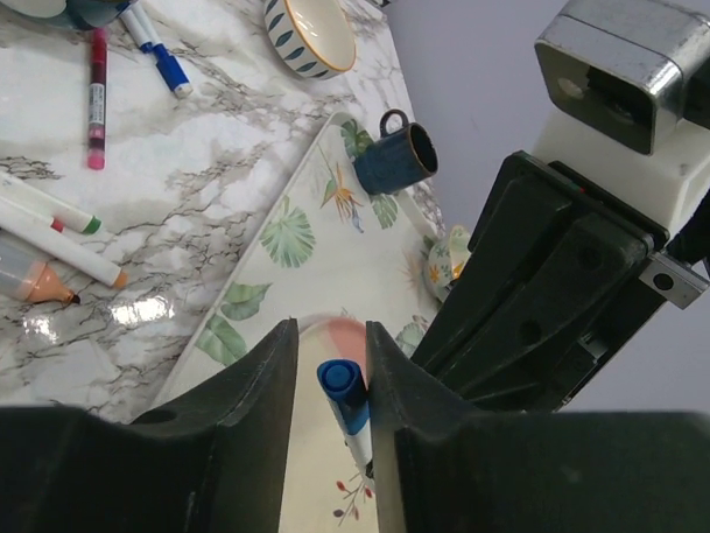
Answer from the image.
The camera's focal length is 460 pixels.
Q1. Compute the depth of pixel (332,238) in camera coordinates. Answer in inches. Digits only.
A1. 18.4

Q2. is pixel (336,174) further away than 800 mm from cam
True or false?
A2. false

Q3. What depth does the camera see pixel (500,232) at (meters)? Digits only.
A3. 0.170

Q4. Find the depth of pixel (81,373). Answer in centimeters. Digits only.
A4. 25.7

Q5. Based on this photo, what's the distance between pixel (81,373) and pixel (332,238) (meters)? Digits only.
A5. 0.266

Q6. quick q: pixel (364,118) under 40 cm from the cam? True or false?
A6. false

